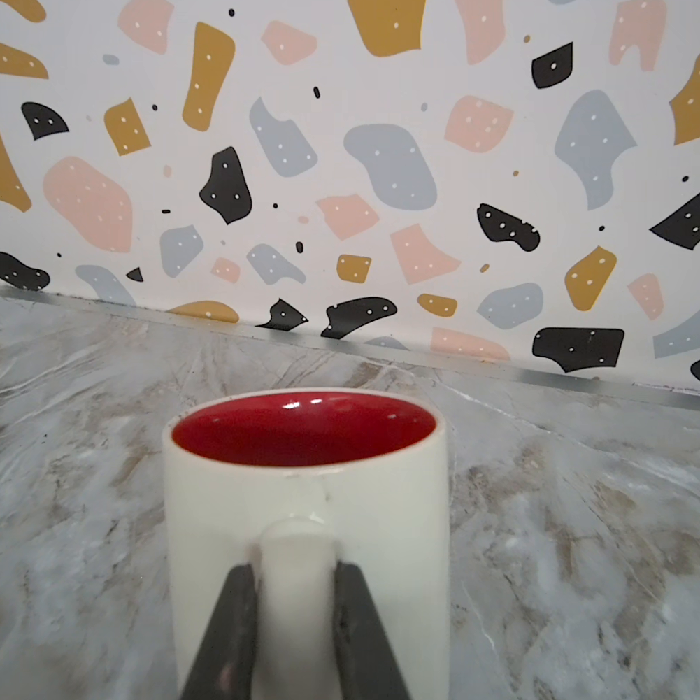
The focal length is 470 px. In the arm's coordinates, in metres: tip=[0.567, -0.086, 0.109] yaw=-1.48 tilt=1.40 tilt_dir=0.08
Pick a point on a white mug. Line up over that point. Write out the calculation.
White mug: pixel (305, 491)
Where the gripper would land: (304, 591)
Gap right in the image: about -0.001 m
Gap up in the image: about 0.010 m
Image right, in the arm's axes = (cos(yaw), sin(yaw)) = (cos(-1.48), sin(-1.48)) = (0.091, -0.996)
Image up, in the arm's axes = (-sin(yaw), cos(yaw)) = (0.996, 0.091)
Move = gap right * image right + gap up * image up = -0.001 * (0.091, -0.996) + 0.010 * (0.996, 0.091) = (0.010, 0.002) m
Target = tip + move = (0.567, -0.086) + (0.010, 0.002) = (0.577, -0.084) m
Length of the move = sqrt(0.010^2 + 0.002^2) = 0.010 m
Lined up to begin with (within 0.02 m)? 0.010 < 0.02, so yes
